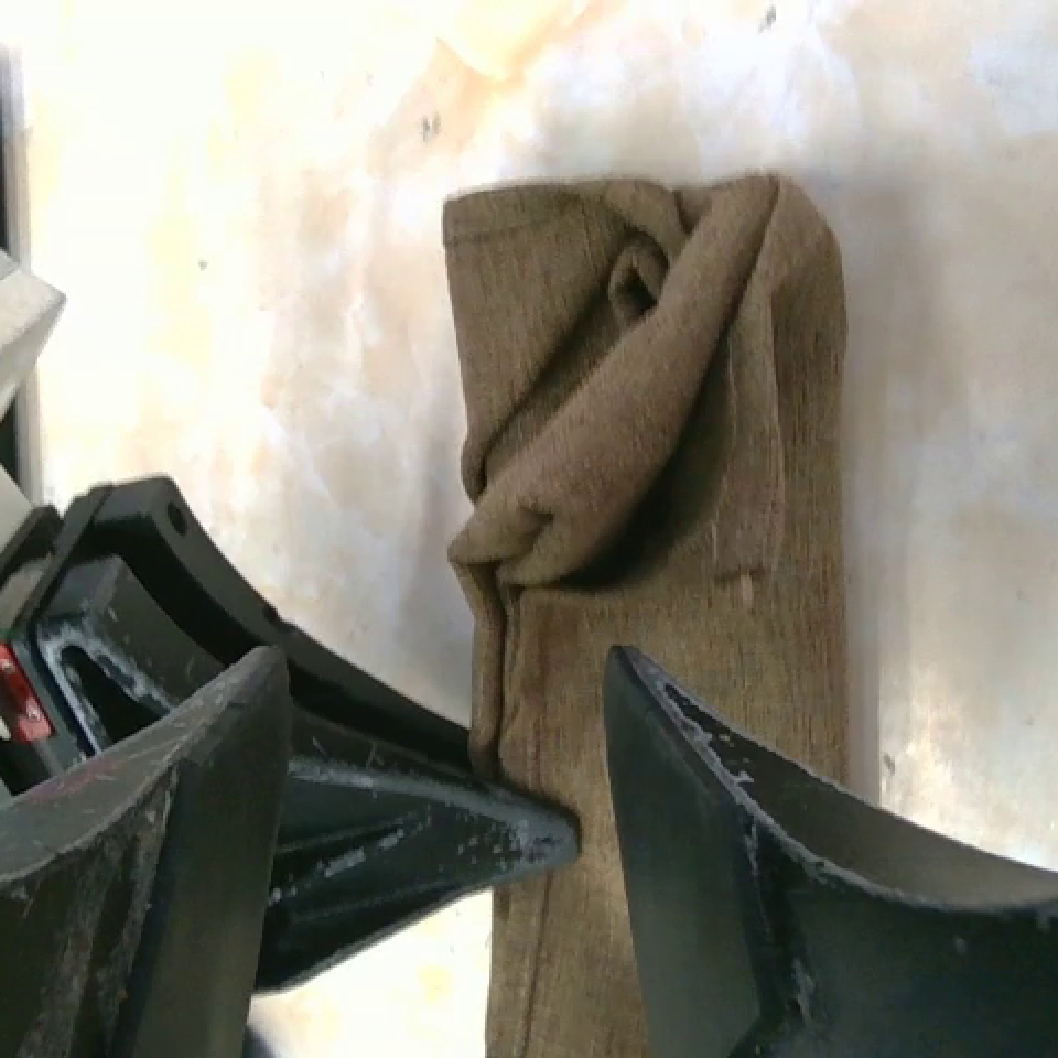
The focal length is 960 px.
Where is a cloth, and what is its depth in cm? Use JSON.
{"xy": [649, 325], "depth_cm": 17.2}
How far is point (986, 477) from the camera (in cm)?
16.7
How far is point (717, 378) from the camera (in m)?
0.173
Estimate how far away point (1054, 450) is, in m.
0.160
